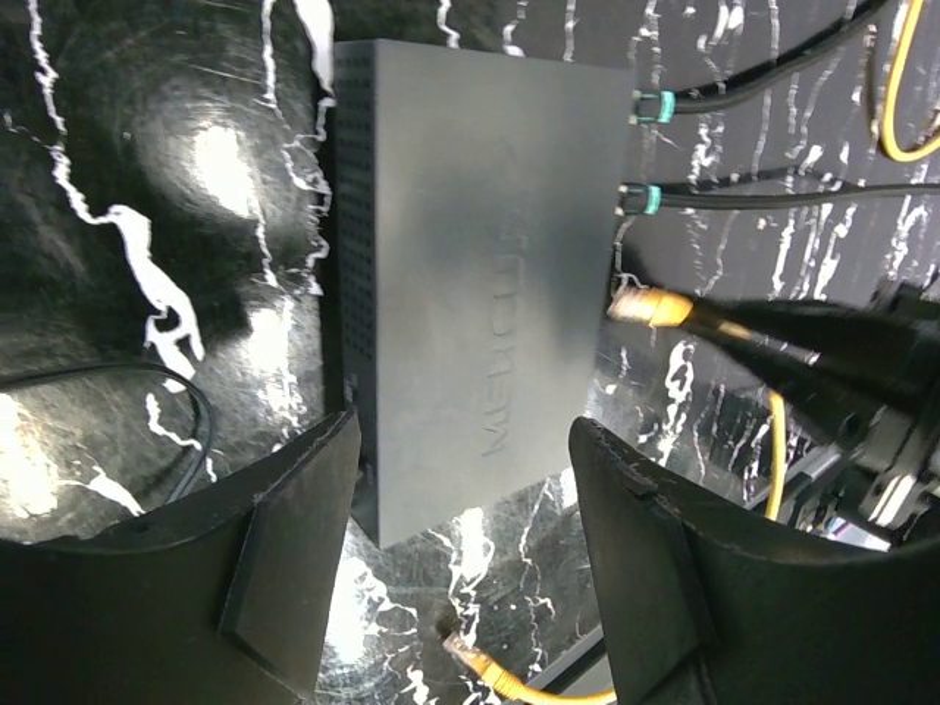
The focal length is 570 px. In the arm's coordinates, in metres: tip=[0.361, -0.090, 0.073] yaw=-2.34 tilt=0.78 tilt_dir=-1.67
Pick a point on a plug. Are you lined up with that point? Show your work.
Plug: pixel (644, 306)
Spot straight below the gripper: (391, 380)
Offset right in the picture ~ 0.131 m
Offset up in the picture ~ -0.003 m
Picture right, in the arm's axes = (cos(yaw), sin(yaw)) = (cos(-2.34), sin(-2.34)) = (-0.696, -0.718)
Picture up, in the arm's axes = (-sin(yaw), cos(yaw)) = (0.718, -0.696)
Move = offset right * picture right + offset up * picture up = 0.131 * (-0.696, -0.718) + (-0.003) * (0.718, -0.696) = (-0.093, -0.092) m
New position = tip + move = (0.361, -0.090) + (-0.093, -0.092) = (0.268, -0.182) m
Distance to move = sqrt((-0.093)**2 + (-0.092)**2) = 0.131 m
Lined up (within 0.02 m)? 0.131 >= 0.02, so no
